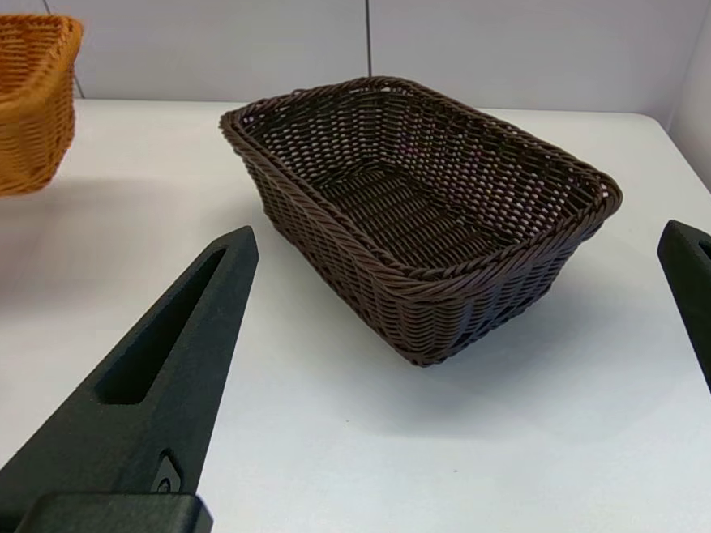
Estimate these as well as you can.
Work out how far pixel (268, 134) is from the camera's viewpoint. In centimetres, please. Approx. 43.4 centimeters
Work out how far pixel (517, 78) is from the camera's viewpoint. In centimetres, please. Approx. 60.4 centimeters
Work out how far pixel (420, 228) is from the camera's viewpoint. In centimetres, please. Approx. 42.4 centimeters
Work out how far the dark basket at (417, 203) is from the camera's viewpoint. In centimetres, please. Approx. 45.3 centimeters
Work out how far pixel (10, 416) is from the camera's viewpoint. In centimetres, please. Approx. 31.8 centimeters
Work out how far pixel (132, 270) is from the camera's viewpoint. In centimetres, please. Approx. 41.7 centimeters
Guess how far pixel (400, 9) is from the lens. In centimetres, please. Approx. 57.4 centimeters
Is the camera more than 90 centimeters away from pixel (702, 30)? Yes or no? No
